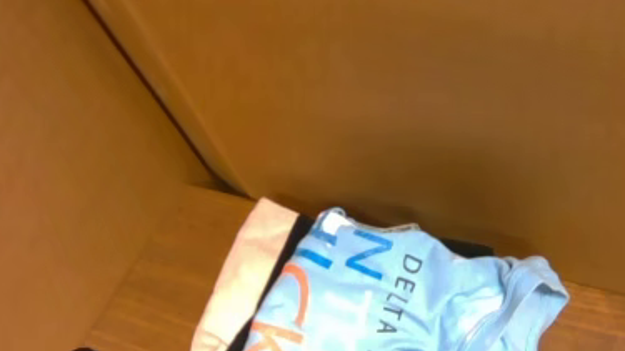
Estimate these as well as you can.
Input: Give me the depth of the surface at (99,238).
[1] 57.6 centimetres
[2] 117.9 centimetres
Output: [1]
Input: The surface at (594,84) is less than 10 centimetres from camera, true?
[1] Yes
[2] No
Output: [2]
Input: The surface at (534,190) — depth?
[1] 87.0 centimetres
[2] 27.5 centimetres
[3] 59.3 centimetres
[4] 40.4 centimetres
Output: [4]
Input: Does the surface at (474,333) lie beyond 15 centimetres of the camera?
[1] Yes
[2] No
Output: [1]
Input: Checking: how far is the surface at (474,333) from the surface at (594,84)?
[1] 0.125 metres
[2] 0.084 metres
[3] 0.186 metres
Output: [3]
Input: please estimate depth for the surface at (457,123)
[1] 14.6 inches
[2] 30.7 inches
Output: [1]
